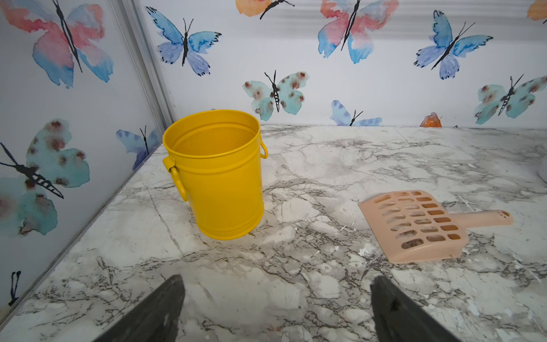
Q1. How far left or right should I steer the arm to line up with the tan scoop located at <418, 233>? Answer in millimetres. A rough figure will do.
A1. 161 to the right

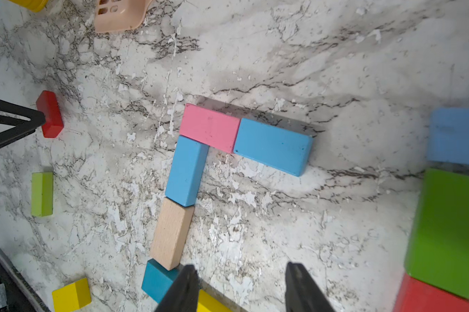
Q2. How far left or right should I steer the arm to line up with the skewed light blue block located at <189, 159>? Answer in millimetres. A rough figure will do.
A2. 44 to the left

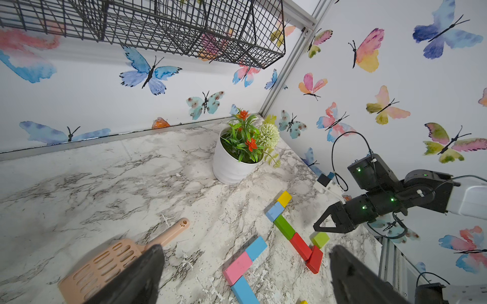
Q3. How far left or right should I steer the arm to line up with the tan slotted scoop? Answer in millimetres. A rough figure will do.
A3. 233 to the left

